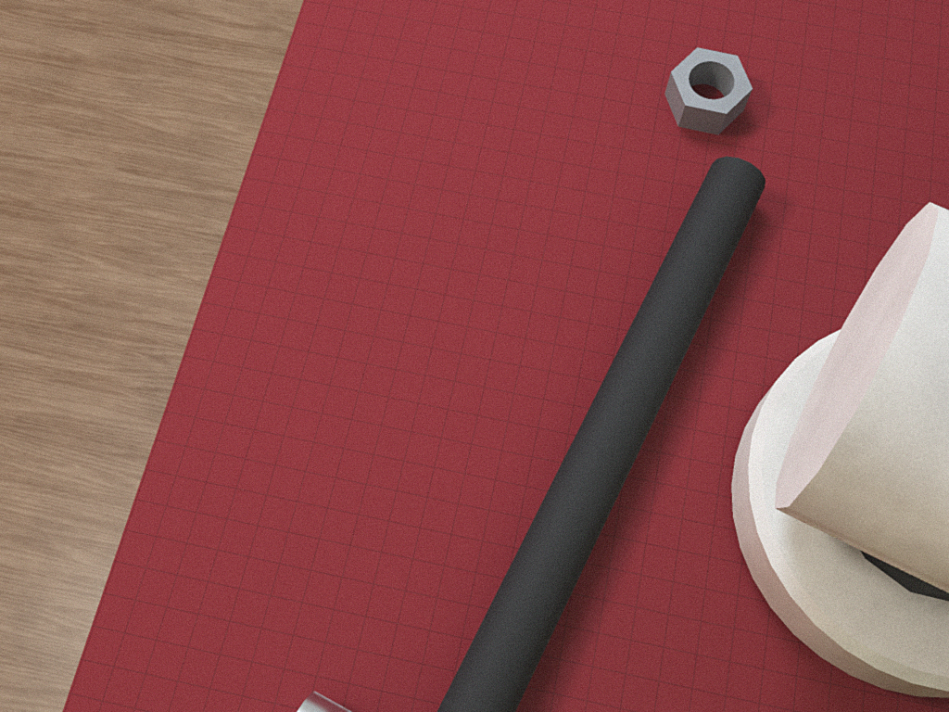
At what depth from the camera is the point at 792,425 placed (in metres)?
0.39

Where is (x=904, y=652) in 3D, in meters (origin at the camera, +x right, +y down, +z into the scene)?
(0.149, 0.102, 0.364)

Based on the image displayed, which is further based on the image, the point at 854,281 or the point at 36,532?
the point at 36,532

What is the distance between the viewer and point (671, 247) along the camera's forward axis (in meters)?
0.44

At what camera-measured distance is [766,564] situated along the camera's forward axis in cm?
38.3

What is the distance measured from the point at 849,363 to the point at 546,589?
13.3 centimetres

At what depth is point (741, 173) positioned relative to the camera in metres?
0.45

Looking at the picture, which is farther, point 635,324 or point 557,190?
point 557,190

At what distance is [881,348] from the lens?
0.966 feet

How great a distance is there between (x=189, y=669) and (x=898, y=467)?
262 mm

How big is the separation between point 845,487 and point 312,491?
0.21 metres

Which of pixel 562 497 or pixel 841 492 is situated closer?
pixel 841 492

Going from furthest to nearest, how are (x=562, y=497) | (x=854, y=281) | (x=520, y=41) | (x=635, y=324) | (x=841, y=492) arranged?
(x=520, y=41)
(x=854, y=281)
(x=635, y=324)
(x=562, y=497)
(x=841, y=492)

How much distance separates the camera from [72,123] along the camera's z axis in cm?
131.3

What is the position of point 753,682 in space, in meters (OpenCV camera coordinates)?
(0.105, 0.122, 0.394)

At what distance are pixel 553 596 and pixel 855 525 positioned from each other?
0.12 m

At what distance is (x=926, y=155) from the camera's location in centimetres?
47.8

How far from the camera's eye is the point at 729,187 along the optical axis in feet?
1.45

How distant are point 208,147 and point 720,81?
0.94 meters

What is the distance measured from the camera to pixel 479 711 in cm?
36.6

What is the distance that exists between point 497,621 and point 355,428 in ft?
0.33

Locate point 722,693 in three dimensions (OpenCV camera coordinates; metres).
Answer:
(0.092, 0.126, 0.392)

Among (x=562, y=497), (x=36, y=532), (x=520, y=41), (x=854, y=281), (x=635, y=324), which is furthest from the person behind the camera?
(x=36, y=532)
